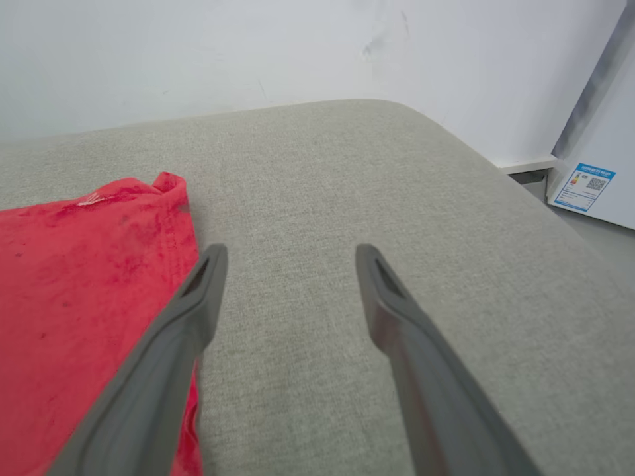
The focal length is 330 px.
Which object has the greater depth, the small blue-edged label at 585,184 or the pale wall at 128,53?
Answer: The small blue-edged label.
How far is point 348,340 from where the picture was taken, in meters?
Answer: Around 0.170 m.
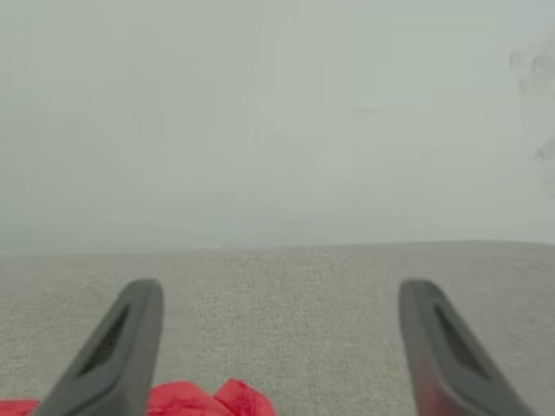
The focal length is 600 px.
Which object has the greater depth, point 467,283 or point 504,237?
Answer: Point 504,237.
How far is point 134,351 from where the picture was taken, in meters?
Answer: Around 0.088 m.
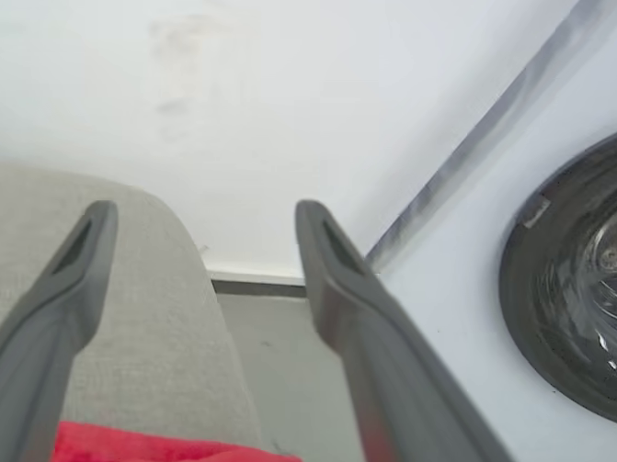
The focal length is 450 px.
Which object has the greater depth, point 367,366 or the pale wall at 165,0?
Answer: The pale wall at 165,0.
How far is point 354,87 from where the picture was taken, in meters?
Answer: Around 0.635 m.
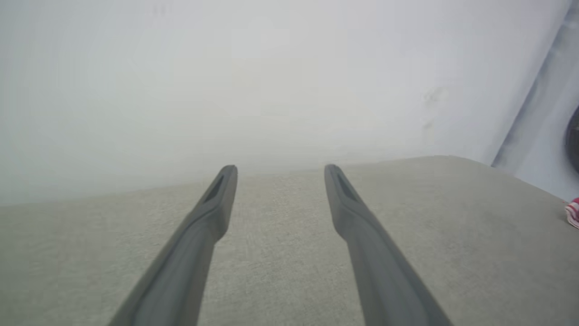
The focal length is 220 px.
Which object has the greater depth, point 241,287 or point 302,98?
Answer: Point 302,98.
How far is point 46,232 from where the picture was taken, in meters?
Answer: Around 0.234 m.
